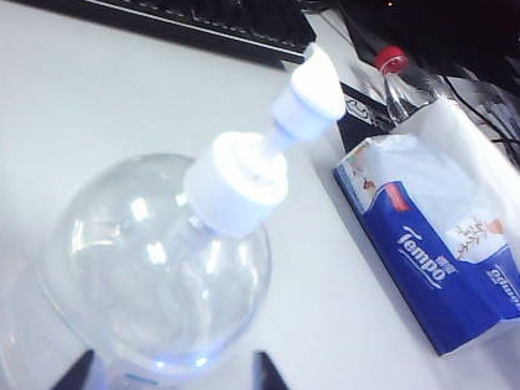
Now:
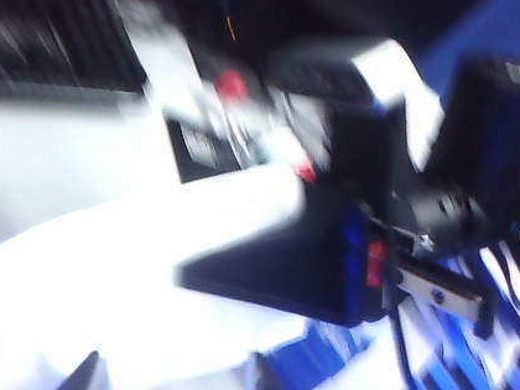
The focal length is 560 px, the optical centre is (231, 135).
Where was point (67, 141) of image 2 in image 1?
[240, 84]
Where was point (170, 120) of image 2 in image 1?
hidden
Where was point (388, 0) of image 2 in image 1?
out of view
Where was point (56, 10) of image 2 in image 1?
out of view
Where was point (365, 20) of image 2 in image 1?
out of view
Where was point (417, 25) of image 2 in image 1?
out of view
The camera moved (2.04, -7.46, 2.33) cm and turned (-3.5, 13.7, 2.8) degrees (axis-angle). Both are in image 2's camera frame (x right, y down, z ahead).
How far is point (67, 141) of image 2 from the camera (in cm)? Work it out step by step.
Same point in image 1: (240, 84)
Lens distortion: small
Without the rotation = (240, 84) rotated by (3.5, -13.7, -2.8) degrees = (100, 50)
Shift in y = 50 - 141 = -91 px
Pixels from centre = 50 - 135 = -85 px
Depth = (focal length * move down - pixels from centre * move ahead) / shift = (560 * (-7.46) - (-85) * 2.33) / (-91) = (-4177.6 - (-198.05)) / (-91) = -3979.55 / (-91) = 43.7 cm
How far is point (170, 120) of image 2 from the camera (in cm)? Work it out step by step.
Same point in image 1: hidden, so can't triangulate
Depth by eye ~ 55.6 cm
